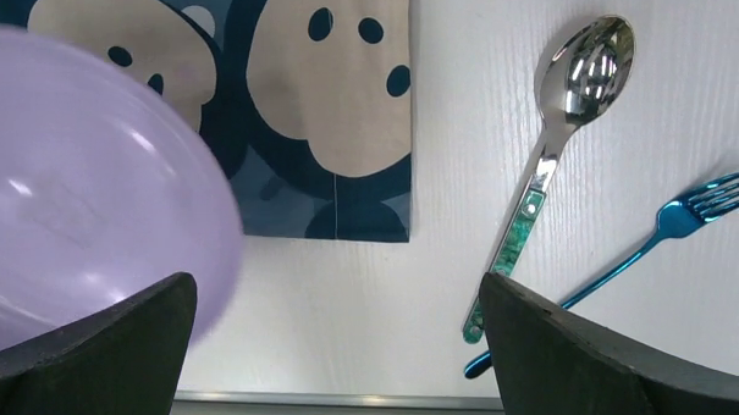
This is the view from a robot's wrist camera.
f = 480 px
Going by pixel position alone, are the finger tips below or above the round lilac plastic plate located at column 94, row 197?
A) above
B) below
B) below
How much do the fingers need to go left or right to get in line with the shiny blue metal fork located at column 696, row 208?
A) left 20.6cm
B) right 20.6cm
B) right 20.6cm
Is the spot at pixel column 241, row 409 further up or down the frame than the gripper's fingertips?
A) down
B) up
A) down
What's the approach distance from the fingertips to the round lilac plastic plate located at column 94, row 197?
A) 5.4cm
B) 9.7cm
B) 9.7cm
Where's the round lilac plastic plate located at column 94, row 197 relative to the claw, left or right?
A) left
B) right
A) left
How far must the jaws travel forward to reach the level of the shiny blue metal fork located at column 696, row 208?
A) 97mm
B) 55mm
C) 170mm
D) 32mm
A) 97mm
